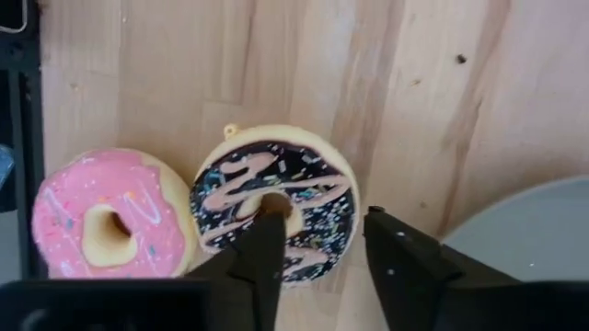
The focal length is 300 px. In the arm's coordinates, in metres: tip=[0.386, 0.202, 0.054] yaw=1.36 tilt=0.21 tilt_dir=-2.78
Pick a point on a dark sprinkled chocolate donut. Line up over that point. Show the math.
Dark sprinkled chocolate donut: at (269, 166)
Spot straight below the gripper: (326, 196)
Gap right in the image ~ -0.025 m
Gap up in the image ~ 0.014 m
Image right, in the arm's axes = (cos(yaw), sin(yaw)) = (cos(1.36), sin(1.36)) = (0.209, 0.978)
Image up, in the arm's axes = (-sin(yaw), cos(yaw)) = (-0.978, 0.209)
Move = gap right * image right + gap up * image up = -0.025 * (0.209, 0.978) + 0.014 * (-0.978, 0.209) = (-0.019, -0.022) m
New position = tip + move = (0.386, 0.202) + (-0.019, -0.022) = (0.367, 0.180) m
Distance to move = sqrt((-0.019)**2 + (-0.022)**2) = 0.029 m
Lined up before the move (within 0.02 m)? 0.029 >= 0.02, so no
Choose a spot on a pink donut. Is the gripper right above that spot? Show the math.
Pink donut: at (115, 188)
Spot straight below the gripper: (326, 196)
Gap right in the image ~ -0.100 m
Gap up in the image ~ 0.002 m
Image right, in the arm's axes = (cos(yaw), sin(yaw)) = (cos(1.36), sin(1.36)) = (0.209, 0.978)
Image up, in the arm's axes = (-sin(yaw), cos(yaw)) = (-0.978, 0.209)
Move = gap right * image right + gap up * image up = -0.100 * (0.209, 0.978) + 0.002 * (-0.978, 0.209) = (-0.023, -0.097) m
New position = tip + move = (0.386, 0.202) + (-0.023, -0.097) = (0.363, 0.105) m
Distance to move = sqrt((-0.023)**2 + (-0.097)**2) = 0.100 m
Lined up (within 0.02 m)? 0.100 >= 0.02, so no
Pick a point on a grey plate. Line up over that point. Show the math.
Grey plate: at (525, 237)
Spot straight below the gripper: (326, 196)
Gap right in the image ~ 0.105 m
Gap up in the image ~ -0.026 m
Image right, in the arm's axes = (cos(yaw), sin(yaw)) = (cos(1.36), sin(1.36)) = (0.209, 0.978)
Image up, in the arm's axes = (-sin(yaw), cos(yaw)) = (-0.978, 0.209)
Move = gap right * image right + gap up * image up = 0.105 * (0.209, 0.978) + (-0.026) * (-0.978, 0.209) = (0.047, 0.097) m
New position = tip + move = (0.386, 0.202) + (0.047, 0.097) = (0.433, 0.299) m
Distance to move = sqrt(0.047**2 + 0.097**2) = 0.108 m
Lined up before the move (within 0.02 m)? 0.108 >= 0.02, so no
